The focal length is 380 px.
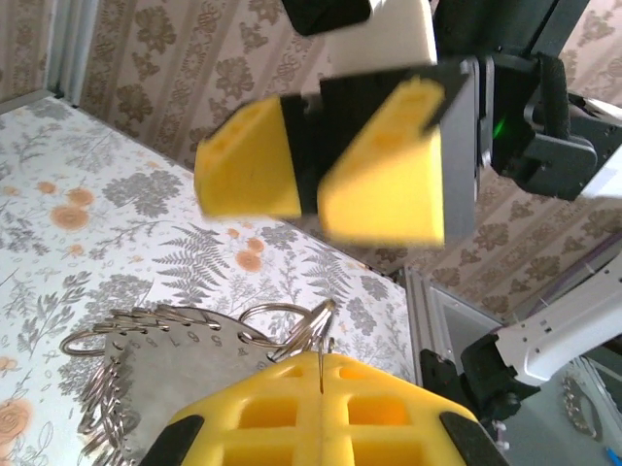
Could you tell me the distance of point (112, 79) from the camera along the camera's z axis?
0.655 metres

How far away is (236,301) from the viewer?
1.664ft

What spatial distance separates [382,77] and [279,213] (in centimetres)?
7.3

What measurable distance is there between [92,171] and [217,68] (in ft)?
0.842

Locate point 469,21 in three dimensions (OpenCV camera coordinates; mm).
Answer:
(79, -108, 191)

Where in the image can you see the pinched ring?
(282, 325)

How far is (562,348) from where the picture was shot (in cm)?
42.8

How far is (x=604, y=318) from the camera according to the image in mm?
402

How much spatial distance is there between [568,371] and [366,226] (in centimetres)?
97.1

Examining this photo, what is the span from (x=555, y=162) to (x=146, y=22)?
2.059ft

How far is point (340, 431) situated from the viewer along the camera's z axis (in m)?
0.060

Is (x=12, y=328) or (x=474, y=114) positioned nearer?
(x=474, y=114)

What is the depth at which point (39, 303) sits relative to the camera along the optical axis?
1.228 ft

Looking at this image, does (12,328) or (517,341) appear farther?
(517,341)

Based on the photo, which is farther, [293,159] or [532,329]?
[532,329]

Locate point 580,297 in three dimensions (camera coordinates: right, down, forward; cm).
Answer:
(30.0, 7.2, 42.2)

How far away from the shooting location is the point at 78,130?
57.8 cm

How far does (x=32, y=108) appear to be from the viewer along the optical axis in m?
0.560
